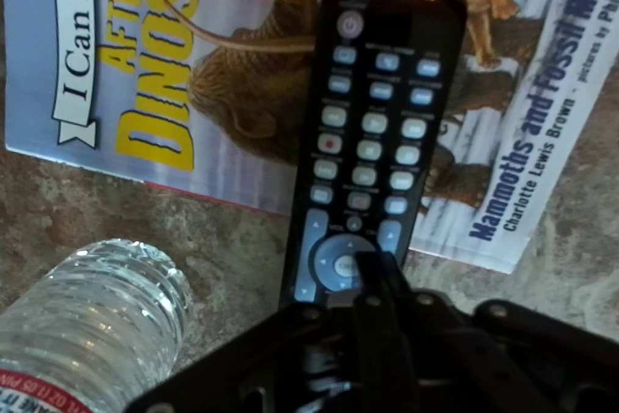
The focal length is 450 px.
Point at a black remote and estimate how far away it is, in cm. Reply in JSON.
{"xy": [389, 40], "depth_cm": 15.4}
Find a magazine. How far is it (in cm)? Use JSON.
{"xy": [144, 104], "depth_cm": 18.7}
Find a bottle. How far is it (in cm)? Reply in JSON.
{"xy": [41, 380], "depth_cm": 12.4}
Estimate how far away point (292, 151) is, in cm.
19.0
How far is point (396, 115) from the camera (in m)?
0.162
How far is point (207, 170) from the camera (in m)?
0.196
